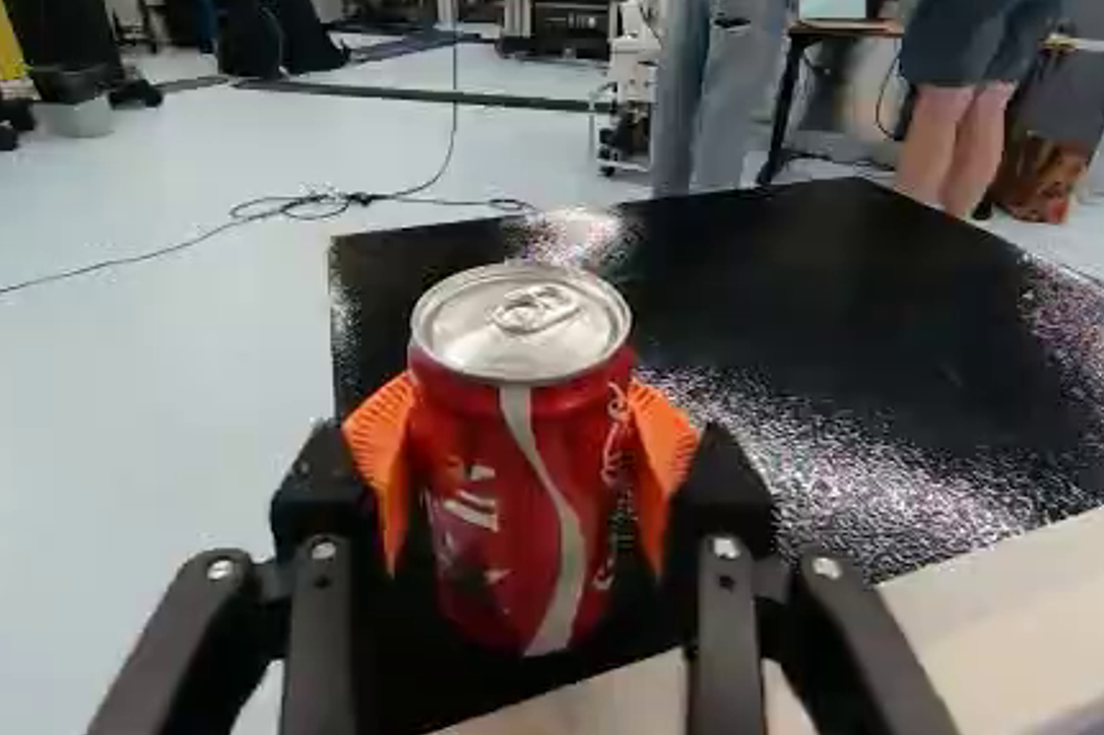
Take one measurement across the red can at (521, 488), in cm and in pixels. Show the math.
Physical size: about 11.5 cm
Edge pixels: (521, 265), (521, 651)
Size in the image = 651 - 265 = 386 px
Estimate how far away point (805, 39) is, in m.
2.779
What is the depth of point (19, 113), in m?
3.483
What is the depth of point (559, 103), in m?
4.386
